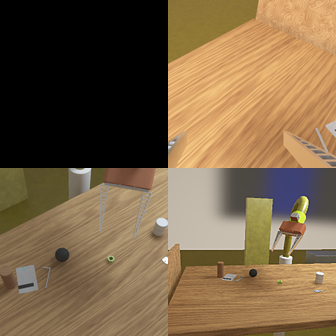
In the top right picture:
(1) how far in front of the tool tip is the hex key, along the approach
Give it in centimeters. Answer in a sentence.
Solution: The approach-axis offset between the TCP and the hex key is 17.1 cm.
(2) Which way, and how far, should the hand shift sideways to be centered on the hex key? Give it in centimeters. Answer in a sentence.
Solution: Centering the tool tip on the hex key calls for a sideways translation of 16.4 cm to the right.
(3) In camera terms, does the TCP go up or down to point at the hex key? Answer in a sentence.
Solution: To be aimed dead at the hex key, I should move in my camera view down.
